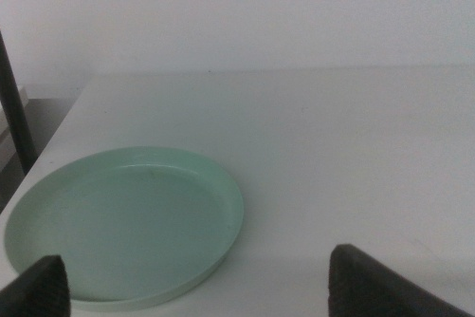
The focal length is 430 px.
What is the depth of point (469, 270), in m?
0.292
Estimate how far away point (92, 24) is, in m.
0.592
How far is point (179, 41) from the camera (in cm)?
59.5
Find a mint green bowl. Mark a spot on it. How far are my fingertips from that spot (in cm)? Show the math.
Where the fingertips would meet: at (202, 282), depth ≈ 11.9 cm
Mint green bowl: at (135, 212), depth ≈ 36.7 cm
Ahead = object depth − fingertip depth = 36.7 − 11.9 = 24.8 cm
Right of the fingertips ≈ -4.9 cm
Down from the fingertips ≈ 0.4 cm
Distance = √(ahead² + right² + down²) = √(24.8² + (-4.9)² + 0.4²) = 25.3 cm
